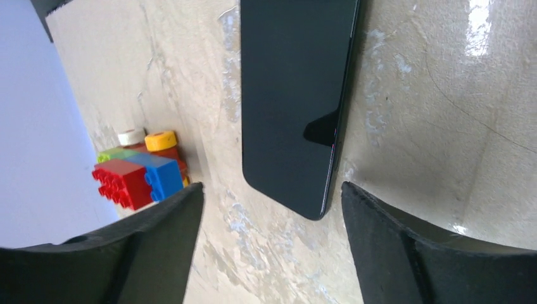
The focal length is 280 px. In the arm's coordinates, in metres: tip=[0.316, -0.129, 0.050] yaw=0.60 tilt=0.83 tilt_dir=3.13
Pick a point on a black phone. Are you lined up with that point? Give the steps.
Black phone: at (297, 31)
Spot straight below the gripper: (305, 183)
Offset right in the image ≈ -0.005 m
Offset up in the image ≈ 0.085 m
Image right, in the arm's axes = (cos(yaw), sin(yaw)) = (cos(0.60), sin(0.60)) = (0.825, 0.565)
Image up, in the arm's axes = (-sin(yaw), cos(yaw)) = (-0.565, 0.825)
Move = offset right × image right + offset up × image up = -0.005 × (0.825, 0.565) + 0.085 × (-0.565, 0.825) = (-0.052, 0.067) m
New position = tip + move = (0.316, -0.129) + (-0.052, 0.067) = (0.264, -0.062) m
Length of the move = √((-0.052)² + 0.067²) = 0.085 m
Lined up (within 0.02 m)? 0.085 ≥ 0.02, so no
